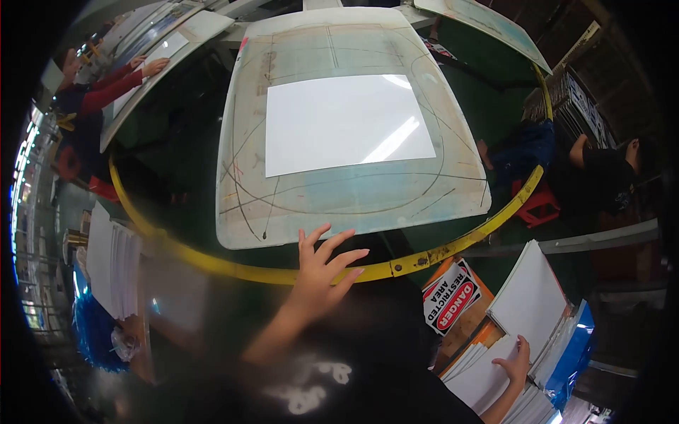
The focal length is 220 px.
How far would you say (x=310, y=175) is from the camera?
40.7 cm

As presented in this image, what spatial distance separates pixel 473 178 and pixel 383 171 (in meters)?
0.21

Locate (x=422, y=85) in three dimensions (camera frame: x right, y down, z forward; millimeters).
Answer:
(202, -334, 456)

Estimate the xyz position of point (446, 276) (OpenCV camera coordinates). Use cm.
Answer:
(57.7, 34.0, 109.2)

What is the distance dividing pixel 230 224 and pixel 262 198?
0.282 ft

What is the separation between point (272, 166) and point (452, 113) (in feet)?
1.73

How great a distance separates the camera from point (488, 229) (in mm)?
543

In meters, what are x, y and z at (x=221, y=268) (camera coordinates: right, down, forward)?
(-0.279, 0.119, 0.429)

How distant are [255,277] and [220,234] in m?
0.12

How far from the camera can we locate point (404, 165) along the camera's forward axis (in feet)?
1.36

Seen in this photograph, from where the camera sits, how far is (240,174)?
412mm

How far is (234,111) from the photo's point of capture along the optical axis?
44.3 centimetres

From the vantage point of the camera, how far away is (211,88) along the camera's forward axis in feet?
3.31

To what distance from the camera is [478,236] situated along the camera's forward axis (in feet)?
1.77

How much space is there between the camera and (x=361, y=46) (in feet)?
1.59

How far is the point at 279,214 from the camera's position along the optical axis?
1.299 feet
